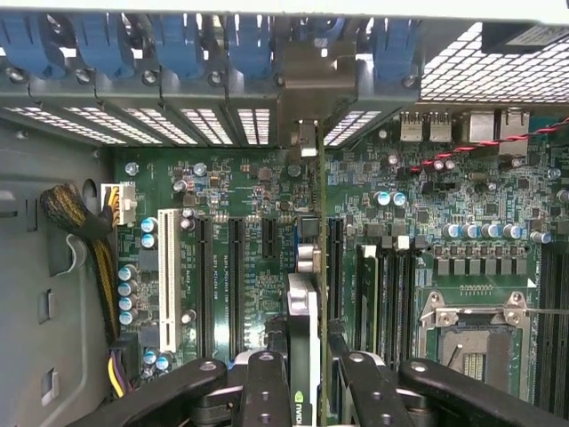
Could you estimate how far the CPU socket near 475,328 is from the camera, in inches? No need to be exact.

9 inches

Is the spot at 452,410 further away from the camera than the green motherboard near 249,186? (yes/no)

no

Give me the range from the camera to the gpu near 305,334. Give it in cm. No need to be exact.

13 centimetres

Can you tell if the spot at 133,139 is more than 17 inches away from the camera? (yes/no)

no

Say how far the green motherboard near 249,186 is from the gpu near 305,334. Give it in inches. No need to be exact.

4 inches

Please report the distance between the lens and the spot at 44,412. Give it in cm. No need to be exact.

16 centimetres

